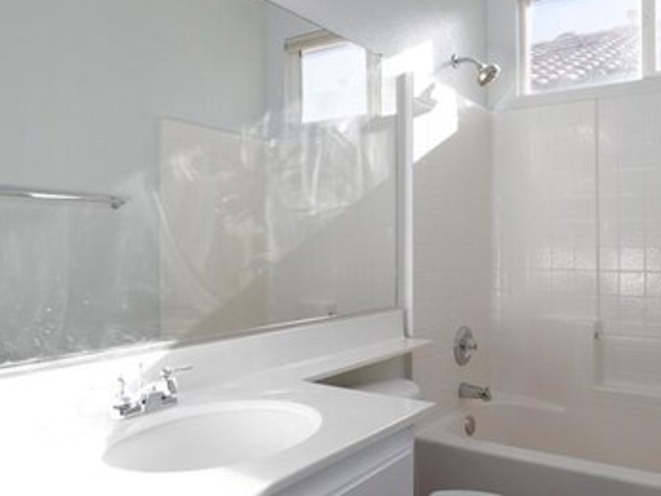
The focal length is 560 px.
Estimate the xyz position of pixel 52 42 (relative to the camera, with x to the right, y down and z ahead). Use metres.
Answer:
(-0.53, -0.40, 1.20)

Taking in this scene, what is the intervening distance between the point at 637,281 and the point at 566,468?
1.00 meters

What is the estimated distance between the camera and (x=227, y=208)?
1.55 m

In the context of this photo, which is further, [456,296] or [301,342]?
[456,296]

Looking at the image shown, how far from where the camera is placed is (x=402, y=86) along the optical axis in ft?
6.96

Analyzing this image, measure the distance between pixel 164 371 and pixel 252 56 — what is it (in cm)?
86

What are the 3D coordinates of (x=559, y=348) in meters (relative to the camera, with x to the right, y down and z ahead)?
(1.09, 0.48, 2.55)

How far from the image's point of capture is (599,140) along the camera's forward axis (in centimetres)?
247

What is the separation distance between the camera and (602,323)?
96.2 inches

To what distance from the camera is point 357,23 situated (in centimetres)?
194

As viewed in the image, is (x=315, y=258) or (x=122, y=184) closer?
(x=122, y=184)

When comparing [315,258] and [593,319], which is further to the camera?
[593,319]

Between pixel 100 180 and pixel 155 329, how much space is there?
13.8 inches

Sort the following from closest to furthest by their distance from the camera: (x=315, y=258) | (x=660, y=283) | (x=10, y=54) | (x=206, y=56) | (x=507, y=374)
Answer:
1. (x=10, y=54)
2. (x=206, y=56)
3. (x=315, y=258)
4. (x=660, y=283)
5. (x=507, y=374)

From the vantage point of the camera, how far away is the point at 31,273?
1157 mm

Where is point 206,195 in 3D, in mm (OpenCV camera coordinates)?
(-303, -133, 1491)

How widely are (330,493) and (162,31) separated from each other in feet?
3.59

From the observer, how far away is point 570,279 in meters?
2.53

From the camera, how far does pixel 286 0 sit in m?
1.69

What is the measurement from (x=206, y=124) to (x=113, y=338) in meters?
0.57

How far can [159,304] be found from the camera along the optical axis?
4.50 feet

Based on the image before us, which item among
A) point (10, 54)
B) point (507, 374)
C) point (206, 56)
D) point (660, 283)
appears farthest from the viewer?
point (507, 374)

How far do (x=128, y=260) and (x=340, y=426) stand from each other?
60cm
